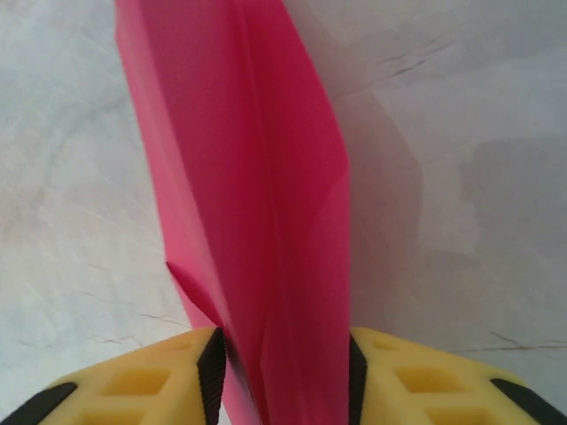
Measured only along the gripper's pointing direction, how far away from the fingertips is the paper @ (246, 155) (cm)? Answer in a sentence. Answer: Projected onto the approach axis, the distance from the fingertips to the paper @ (246, 155) comes to 4.2 cm.
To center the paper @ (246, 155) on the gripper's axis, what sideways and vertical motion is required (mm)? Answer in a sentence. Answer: The sideways and vertical offset from the gripper's axis to the paper @ (246, 155) is 11 mm to the left and 40 mm up.
